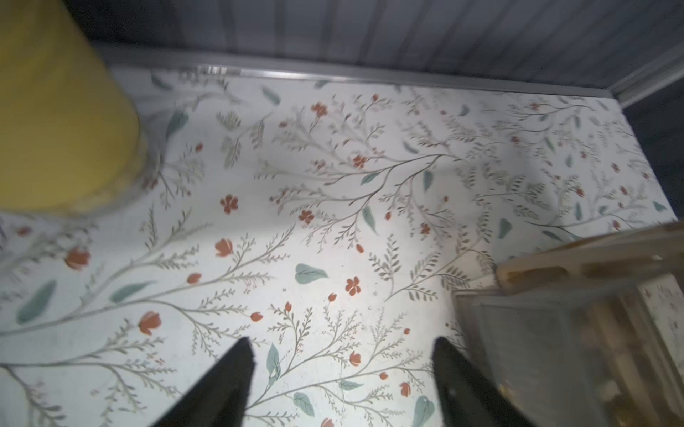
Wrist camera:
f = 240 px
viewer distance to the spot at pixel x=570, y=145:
15.5 in
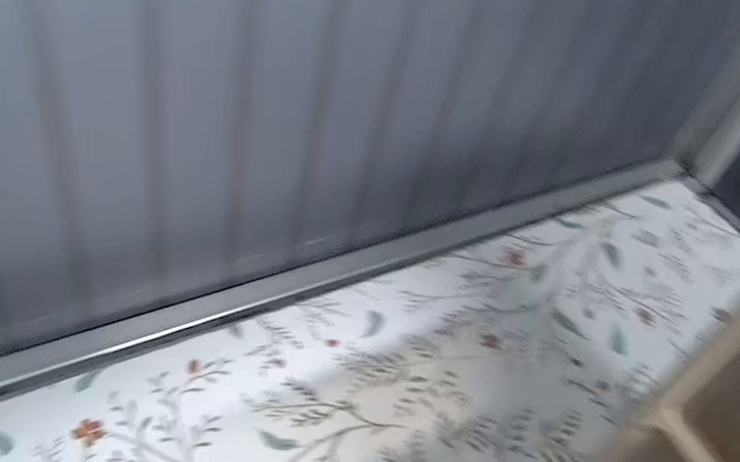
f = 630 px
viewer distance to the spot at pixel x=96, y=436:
15.0 in
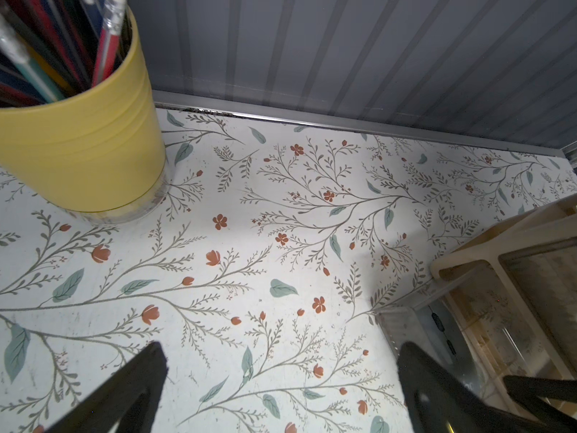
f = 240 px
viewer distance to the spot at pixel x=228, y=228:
10.8 in
